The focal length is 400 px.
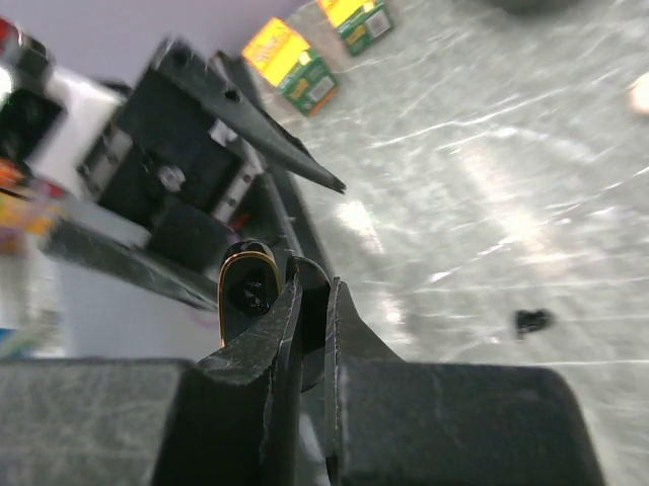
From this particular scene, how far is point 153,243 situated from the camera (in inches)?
9.68

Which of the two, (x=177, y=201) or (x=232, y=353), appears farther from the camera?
(x=177, y=201)

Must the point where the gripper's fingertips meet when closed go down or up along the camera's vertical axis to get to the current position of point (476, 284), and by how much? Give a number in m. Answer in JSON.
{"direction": "down", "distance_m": 0.028}

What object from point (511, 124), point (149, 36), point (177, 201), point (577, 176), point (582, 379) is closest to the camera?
point (177, 201)

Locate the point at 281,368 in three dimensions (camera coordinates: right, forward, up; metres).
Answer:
(-0.009, 0.071, -0.023)

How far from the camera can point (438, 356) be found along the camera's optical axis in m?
0.429

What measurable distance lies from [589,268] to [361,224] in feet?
0.826

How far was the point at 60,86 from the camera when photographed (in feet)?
0.677

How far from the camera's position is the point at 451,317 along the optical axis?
433mm

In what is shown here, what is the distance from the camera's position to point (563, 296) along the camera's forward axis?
1.281 feet

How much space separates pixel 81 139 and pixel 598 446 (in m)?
0.467

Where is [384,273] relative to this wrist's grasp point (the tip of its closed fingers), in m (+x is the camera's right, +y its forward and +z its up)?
(0.069, 0.330, -0.021)

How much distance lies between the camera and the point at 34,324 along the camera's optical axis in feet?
2.457

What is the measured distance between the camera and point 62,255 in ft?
0.675

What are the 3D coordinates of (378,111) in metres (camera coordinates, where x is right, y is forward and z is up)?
(0.063, 0.536, 0.174)

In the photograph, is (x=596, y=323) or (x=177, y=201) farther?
(x=596, y=323)

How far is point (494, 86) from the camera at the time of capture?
18.60 inches

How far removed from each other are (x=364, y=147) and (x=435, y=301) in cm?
22.4

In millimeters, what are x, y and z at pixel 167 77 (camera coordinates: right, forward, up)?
(-89, 215, 89)

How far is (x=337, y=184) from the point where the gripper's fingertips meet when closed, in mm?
89

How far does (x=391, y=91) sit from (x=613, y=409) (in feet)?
1.416

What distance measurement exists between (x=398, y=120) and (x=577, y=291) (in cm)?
29.0

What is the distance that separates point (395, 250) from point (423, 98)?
20.1 cm

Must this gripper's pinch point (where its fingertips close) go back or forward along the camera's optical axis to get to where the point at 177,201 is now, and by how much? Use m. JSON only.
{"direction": "forward", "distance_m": 0.099}

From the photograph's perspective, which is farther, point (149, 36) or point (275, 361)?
point (149, 36)

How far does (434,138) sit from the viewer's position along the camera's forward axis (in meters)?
0.492

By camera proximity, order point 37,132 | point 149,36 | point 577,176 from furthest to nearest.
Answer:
1. point 149,36
2. point 577,176
3. point 37,132
